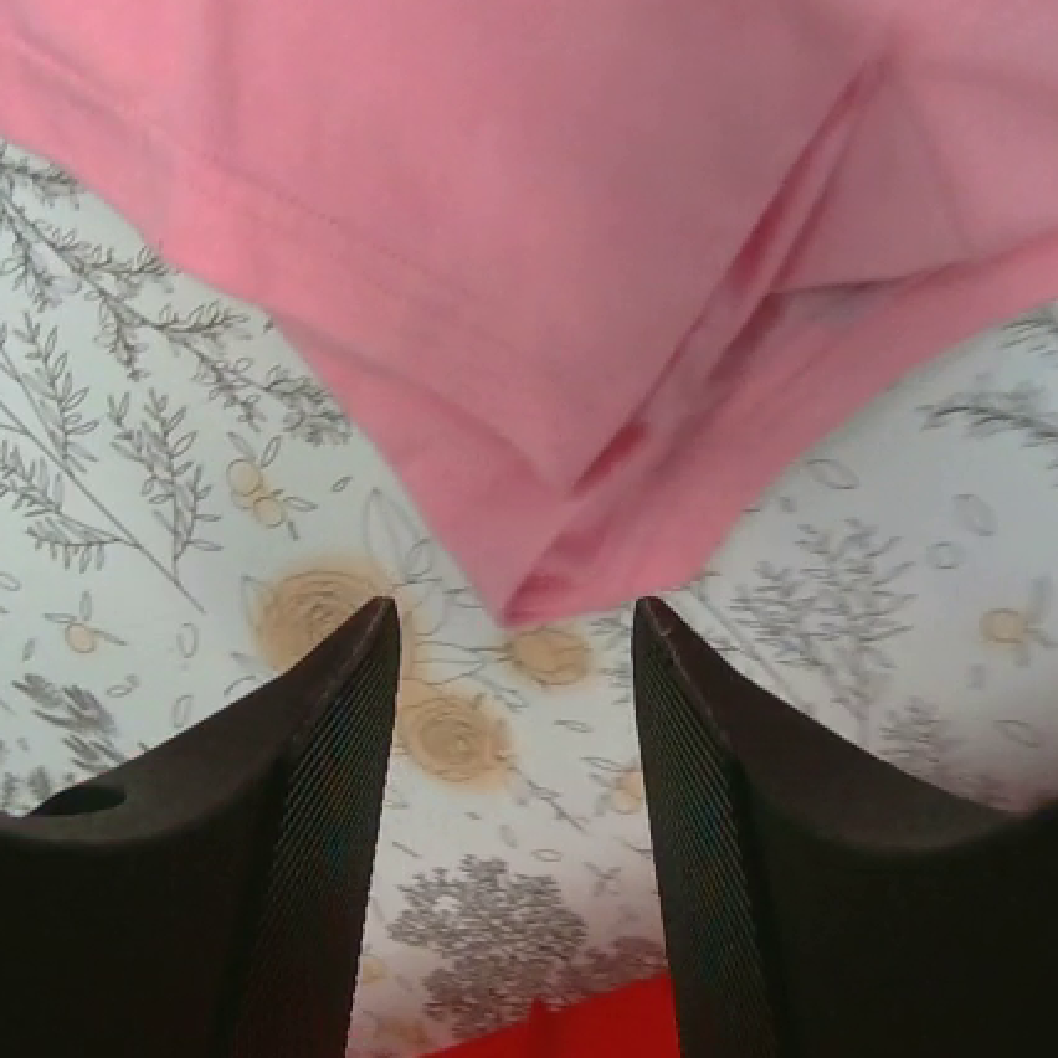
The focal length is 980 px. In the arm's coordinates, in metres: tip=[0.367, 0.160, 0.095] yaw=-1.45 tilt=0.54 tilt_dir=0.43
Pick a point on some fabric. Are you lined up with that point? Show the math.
Fabric: at (607, 182)
Spot straight below the gripper: (572, 472)
Error right in the picture ≈ 0.005 m
Error up in the picture ≈ 0.060 m
Picture right, in the arm's axes = (cos(yaw), sin(yaw)) = (cos(-1.45), sin(-1.45)) = (0.121, -0.993)
Picture up, in the arm's axes = (-sin(yaw), cos(yaw)) = (0.993, 0.121)
Move = error right · picture right + error up · picture up = 0.005 · (0.121, -0.993) + 0.060 · (0.993, 0.121) = (0.060, 0.002) m
New position = tip + move = (0.367, 0.160) + (0.060, 0.002) = (0.427, 0.162) m
Distance to move = √(0.060² + 0.002²) = 0.060 m
Lined up (within 0.02 m)? 0.060 ≥ 0.02, so no
